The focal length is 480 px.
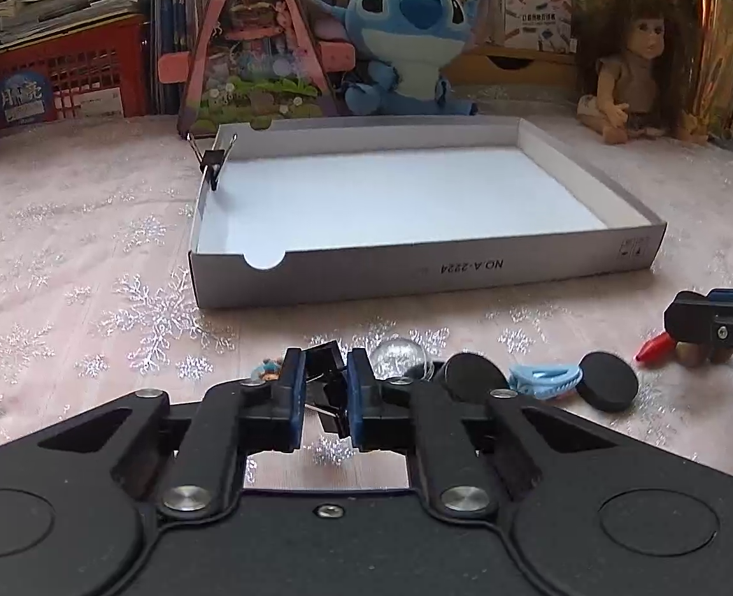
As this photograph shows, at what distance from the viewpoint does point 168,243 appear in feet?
0.956

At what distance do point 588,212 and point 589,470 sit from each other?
0.336 meters

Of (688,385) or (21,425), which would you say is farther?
(688,385)

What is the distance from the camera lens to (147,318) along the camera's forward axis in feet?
0.764

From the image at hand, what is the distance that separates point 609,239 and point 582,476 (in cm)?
24.2

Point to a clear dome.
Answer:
(396, 357)

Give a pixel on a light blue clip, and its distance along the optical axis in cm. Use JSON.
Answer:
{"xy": [546, 378], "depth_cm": 19.9}

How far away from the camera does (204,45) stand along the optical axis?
16.97 inches

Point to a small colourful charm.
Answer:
(265, 370)

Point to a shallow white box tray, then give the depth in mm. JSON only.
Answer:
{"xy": [396, 271], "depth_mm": 246}

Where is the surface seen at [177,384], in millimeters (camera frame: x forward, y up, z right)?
(200, -40, -84)

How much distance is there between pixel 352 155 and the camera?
421 mm

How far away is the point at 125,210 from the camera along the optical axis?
324mm

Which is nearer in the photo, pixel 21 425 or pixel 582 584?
pixel 582 584

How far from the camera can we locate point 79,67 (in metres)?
0.477

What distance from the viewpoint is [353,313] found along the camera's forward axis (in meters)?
0.246

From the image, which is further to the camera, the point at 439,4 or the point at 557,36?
the point at 557,36

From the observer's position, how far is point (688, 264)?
0.301 meters

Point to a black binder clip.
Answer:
(321,354)

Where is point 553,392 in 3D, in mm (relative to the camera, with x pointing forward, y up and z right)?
(196, -43, 82)

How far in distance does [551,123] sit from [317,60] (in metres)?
0.313

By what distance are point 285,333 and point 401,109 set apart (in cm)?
36.8
